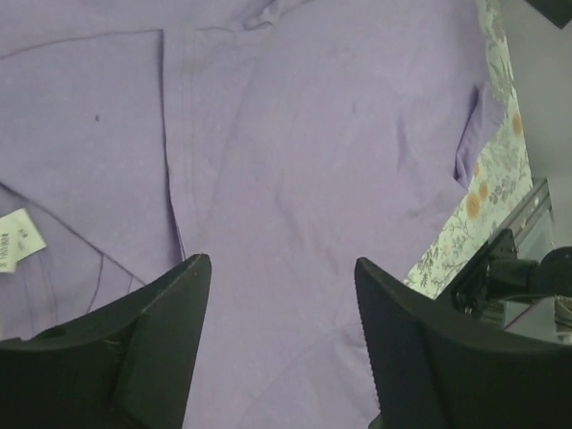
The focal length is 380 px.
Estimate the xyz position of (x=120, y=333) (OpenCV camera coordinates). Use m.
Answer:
(-0.033, 0.023, 0.073)

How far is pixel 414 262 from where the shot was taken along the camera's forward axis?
44.3 centimetres

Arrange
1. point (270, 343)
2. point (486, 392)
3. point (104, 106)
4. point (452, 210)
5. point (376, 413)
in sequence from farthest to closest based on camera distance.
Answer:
point (452, 210) > point (376, 413) > point (270, 343) > point (104, 106) > point (486, 392)

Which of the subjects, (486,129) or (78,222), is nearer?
(78,222)

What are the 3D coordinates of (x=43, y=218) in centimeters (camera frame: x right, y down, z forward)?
(-13.8, 0.2, 21.1)

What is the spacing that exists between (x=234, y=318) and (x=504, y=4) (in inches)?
26.24

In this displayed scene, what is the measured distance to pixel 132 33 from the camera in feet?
0.79

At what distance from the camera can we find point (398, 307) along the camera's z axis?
93 millimetres

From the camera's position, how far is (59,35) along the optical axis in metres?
0.22

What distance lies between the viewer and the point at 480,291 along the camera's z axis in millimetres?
538

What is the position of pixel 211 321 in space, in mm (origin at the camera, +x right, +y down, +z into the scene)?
(-55, 79, 276)

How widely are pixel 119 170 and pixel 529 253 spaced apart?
701 mm

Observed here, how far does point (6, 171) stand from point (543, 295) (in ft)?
1.90

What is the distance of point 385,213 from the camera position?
16.00 inches

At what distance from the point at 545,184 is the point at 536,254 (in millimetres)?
137

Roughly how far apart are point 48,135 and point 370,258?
11.84 inches

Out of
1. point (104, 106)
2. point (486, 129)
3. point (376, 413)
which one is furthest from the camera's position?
point (486, 129)

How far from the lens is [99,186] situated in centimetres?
23.0

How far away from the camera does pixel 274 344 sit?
312 millimetres

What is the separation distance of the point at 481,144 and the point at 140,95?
18.84 inches

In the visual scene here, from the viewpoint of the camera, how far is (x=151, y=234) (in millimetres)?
249

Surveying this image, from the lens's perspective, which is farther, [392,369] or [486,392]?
[392,369]

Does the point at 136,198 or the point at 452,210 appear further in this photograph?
the point at 452,210
